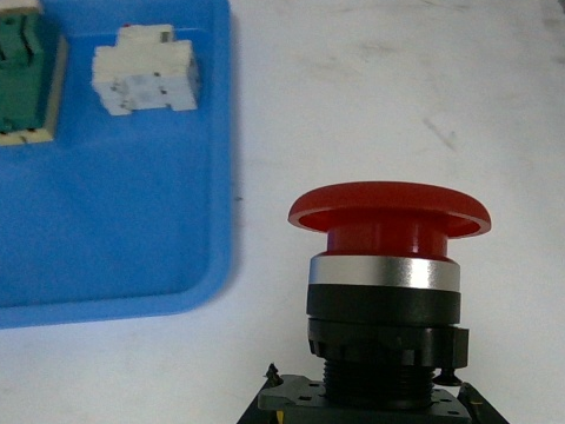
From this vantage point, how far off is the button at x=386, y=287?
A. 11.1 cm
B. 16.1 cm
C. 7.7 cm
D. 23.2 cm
C
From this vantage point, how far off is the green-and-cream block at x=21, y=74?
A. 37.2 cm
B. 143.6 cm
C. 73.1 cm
A
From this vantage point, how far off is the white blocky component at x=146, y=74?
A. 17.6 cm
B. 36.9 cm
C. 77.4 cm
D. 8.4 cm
B
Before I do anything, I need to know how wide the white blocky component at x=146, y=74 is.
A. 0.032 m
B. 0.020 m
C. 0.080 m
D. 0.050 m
C
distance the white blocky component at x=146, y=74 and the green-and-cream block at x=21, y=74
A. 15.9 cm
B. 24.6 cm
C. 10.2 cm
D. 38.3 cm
C
